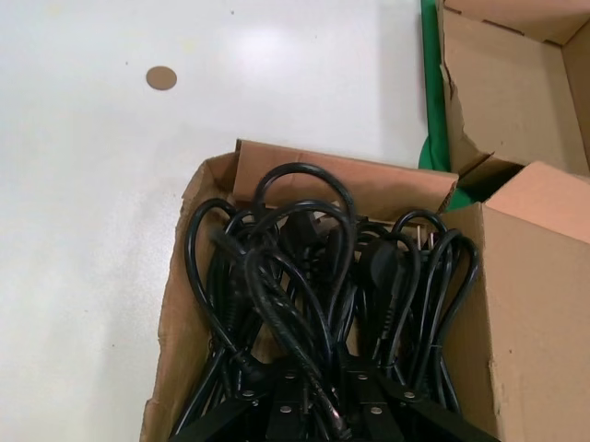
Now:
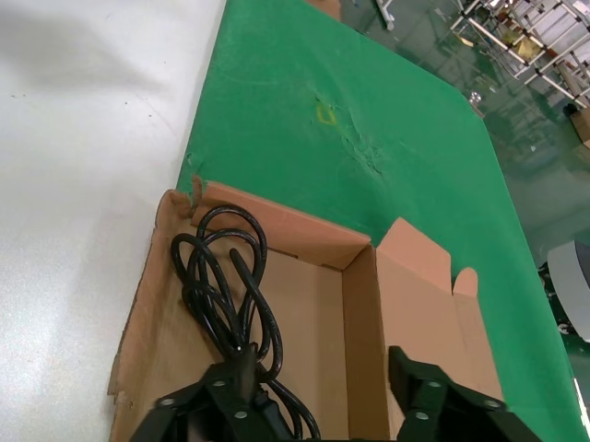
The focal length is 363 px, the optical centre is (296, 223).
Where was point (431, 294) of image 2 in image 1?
out of view
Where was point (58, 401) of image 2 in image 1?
[394, 109]
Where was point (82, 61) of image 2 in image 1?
out of view
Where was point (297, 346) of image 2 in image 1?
[535, 97]
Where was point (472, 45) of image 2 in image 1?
out of view
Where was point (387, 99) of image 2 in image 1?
out of view
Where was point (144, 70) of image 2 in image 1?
out of view
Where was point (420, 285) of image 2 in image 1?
out of view
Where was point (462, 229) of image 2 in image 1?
out of view
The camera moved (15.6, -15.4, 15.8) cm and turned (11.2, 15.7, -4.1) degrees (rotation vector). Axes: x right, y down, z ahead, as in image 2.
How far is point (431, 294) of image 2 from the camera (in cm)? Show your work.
Match in image 1: out of view, so can't triangulate
Depth ≈ 42.5 cm
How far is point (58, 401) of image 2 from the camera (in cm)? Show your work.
Match in image 1: (394, 109)
Lens distortion: small
Without the rotation = (394, 109) rotated by (-11.2, -15.7, 4.1) degrees = (295, 190)
Parallax in x = 295 - 58 = 237 px
Pixels from centre = 295 - 296 = -1 px
Depth = (focal length × move right - pixels from centre × move ahead) / parallax = (363 × 15.6 - (-1) × 15.8) / 237 = (5662.8 - (-15.8)) / 237 = 5678.6 / 237 = 24.0 cm
